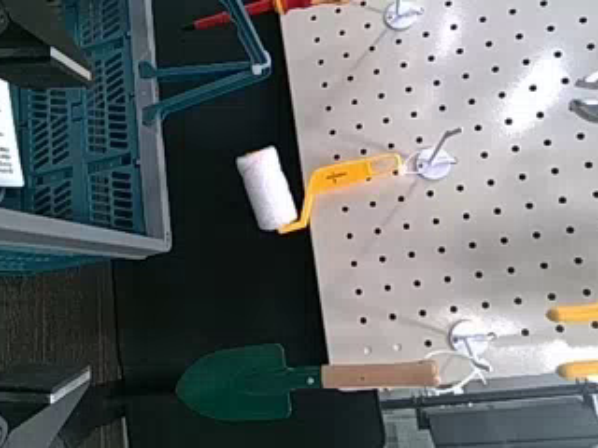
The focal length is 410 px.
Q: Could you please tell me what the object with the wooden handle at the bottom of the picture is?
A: A green garden trowel
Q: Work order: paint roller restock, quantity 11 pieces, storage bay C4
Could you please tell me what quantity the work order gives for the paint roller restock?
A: The work order gives a quantity of 11 pieces.
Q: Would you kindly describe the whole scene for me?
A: A pale pegboard with hooks fills the right side, with a small yellow-handled paint roller and a green trowel hanging from it by loops. A blue-green plastic crate with a grey rim sits at the upper left, and dark gripper parts show along the left edge. Parts of other tools can be seen at the top and right edges.
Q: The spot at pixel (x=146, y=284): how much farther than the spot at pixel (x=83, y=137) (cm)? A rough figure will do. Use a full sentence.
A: From the viewpoint, the spot at pixel (x=146, y=284) is farther than the spot at pixel (x=83, y=137) by approximately 10 centimeters.
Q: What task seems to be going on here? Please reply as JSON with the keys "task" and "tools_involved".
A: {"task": "hanging tools on a pegboard or taking them off it", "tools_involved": ["paint roller", "trowel"]}
